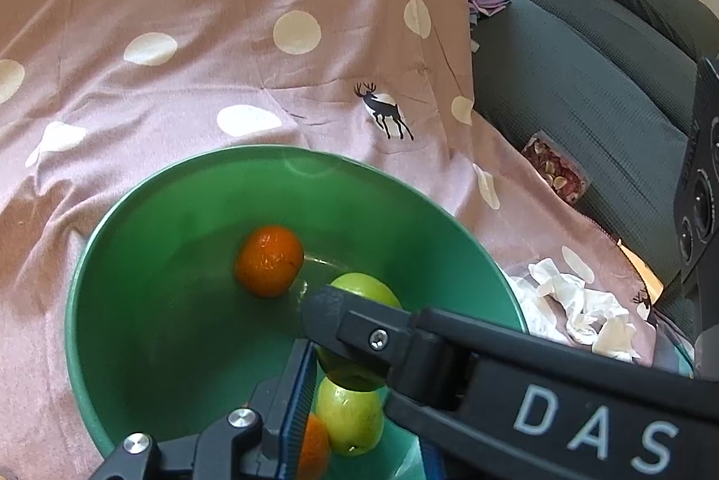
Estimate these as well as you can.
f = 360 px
Prompt: If a level laser beam moves upward across the image from its bottom, which of the green fruit seen at [354, 418] or the small round fruit seen at [270, 260] does it cross first?
Response: The green fruit.

Prompt: Assuming grippers parked at each side edge of the image and the closer one picks things up, will the right gripper pick up the green bowl seen at [169, 344]?
Response: No.

